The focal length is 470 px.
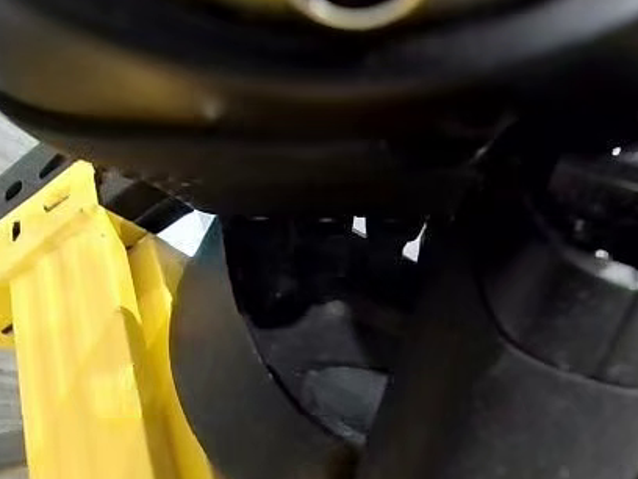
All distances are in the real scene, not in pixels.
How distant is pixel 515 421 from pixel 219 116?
0.051 metres

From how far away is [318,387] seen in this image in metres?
0.086

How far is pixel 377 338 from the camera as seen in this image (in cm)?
8.8

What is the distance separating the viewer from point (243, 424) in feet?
0.295

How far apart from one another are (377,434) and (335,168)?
0.138 ft

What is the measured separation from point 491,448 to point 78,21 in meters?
0.065

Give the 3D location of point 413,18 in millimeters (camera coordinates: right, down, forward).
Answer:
(9, -21, 48)

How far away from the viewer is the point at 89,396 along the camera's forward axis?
11.7cm

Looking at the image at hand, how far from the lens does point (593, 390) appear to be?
53 millimetres

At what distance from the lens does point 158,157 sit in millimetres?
60

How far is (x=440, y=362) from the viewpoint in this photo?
6.2 cm

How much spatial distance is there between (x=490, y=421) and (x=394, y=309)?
3.4cm

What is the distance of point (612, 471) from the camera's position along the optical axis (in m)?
0.055

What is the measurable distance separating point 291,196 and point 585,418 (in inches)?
1.92

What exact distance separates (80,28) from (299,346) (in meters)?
0.056

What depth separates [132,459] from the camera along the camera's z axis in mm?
104

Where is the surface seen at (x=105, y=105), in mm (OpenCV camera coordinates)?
(-22, -14, 56)

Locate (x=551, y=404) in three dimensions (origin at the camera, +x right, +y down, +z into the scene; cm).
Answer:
(2.9, 2.0, 5.4)

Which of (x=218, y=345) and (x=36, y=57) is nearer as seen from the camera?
(x=36, y=57)

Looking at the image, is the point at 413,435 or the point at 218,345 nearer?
the point at 413,435
